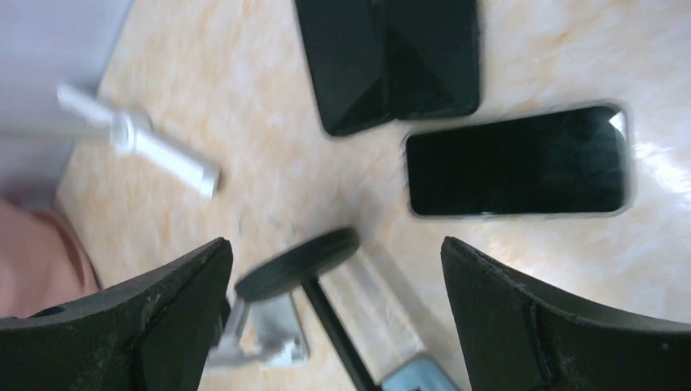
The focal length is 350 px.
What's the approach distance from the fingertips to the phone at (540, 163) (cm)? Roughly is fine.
9
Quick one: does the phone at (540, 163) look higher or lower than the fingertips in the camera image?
higher
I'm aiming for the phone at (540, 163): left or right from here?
right
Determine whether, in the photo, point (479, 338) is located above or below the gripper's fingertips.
below
